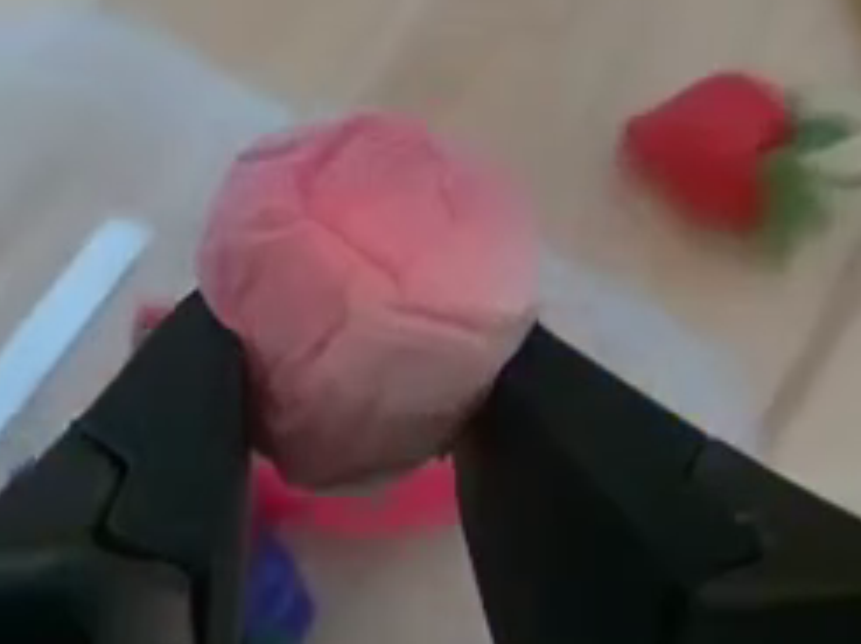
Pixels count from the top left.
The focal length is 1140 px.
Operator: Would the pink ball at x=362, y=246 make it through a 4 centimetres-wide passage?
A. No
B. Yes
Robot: B
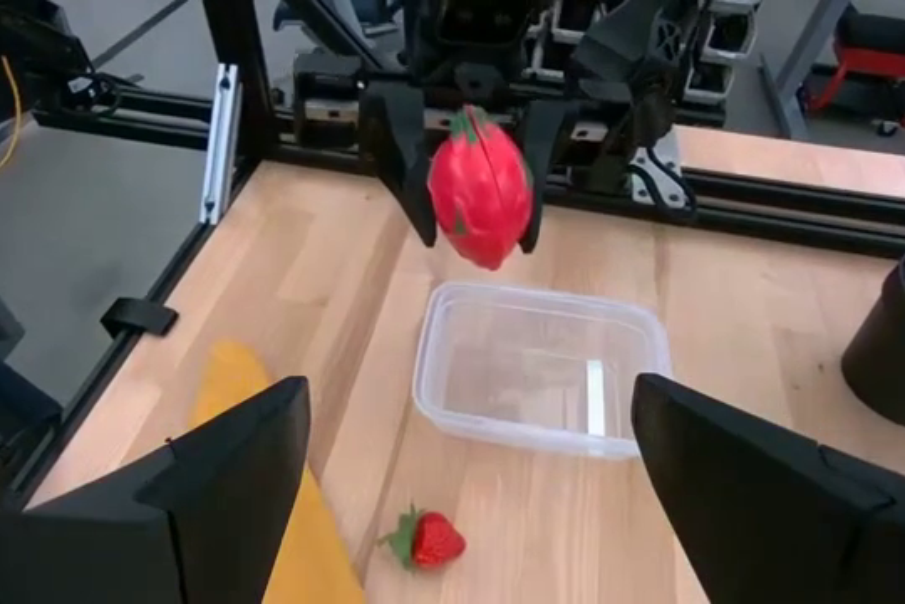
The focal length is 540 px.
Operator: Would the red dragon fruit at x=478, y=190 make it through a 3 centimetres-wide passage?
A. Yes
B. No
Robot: B
